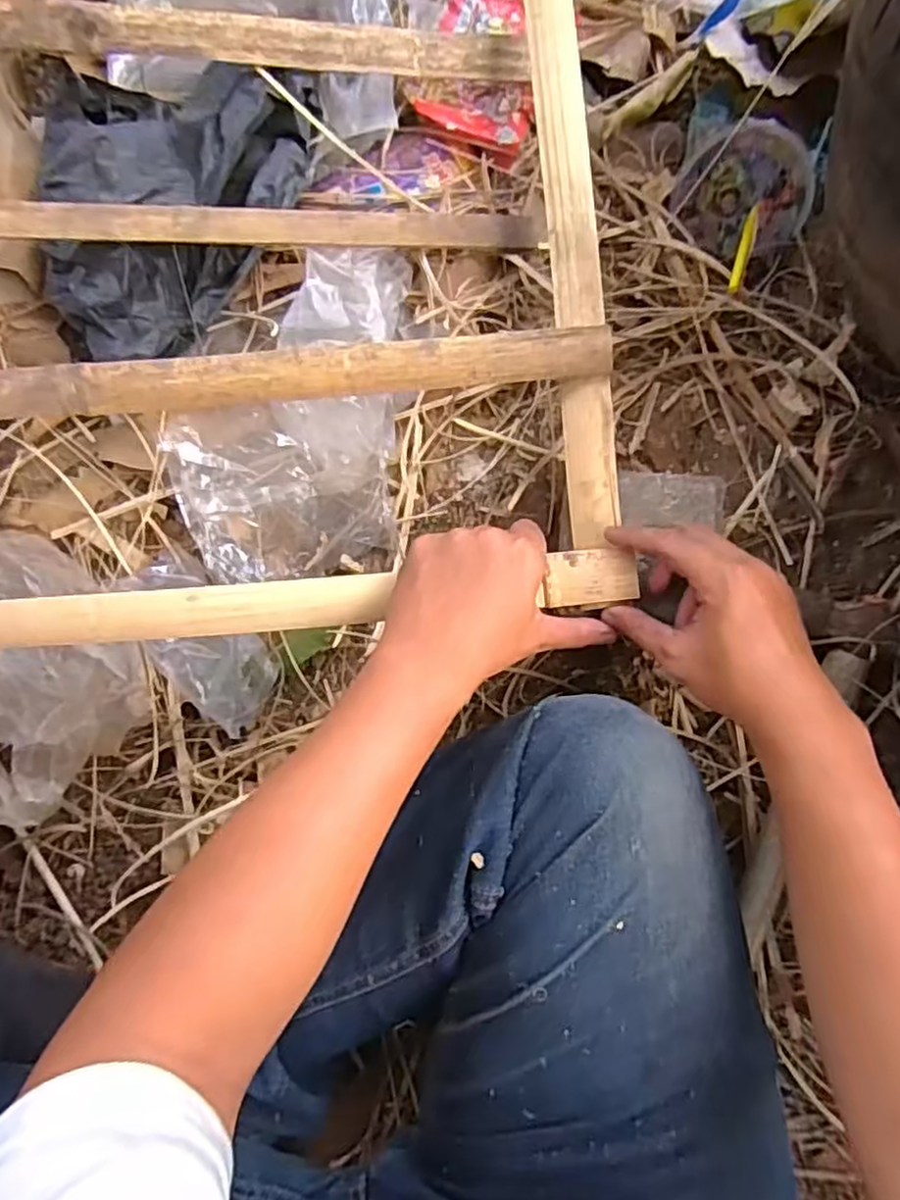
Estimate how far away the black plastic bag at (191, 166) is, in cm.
51.8
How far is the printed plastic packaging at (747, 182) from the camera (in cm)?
48.2
